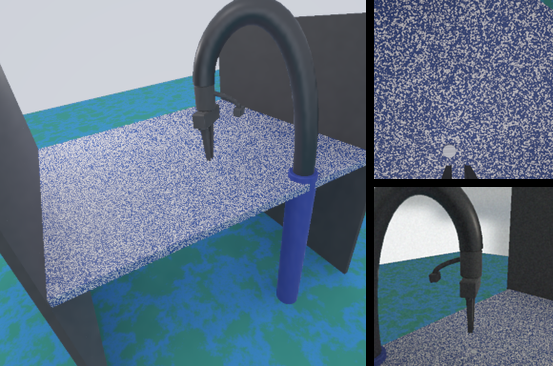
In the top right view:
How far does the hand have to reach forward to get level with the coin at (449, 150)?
6.5 cm.
